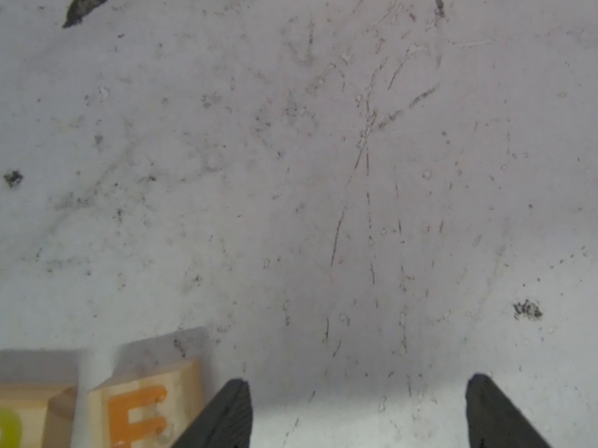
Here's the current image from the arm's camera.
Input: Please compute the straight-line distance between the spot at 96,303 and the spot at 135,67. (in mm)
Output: 85mm
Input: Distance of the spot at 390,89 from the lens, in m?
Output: 0.141m
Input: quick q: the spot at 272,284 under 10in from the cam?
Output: Yes
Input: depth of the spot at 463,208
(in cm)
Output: 13.6cm
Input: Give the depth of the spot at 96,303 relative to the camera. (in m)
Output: 0.140m
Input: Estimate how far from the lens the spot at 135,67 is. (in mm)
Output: 146mm
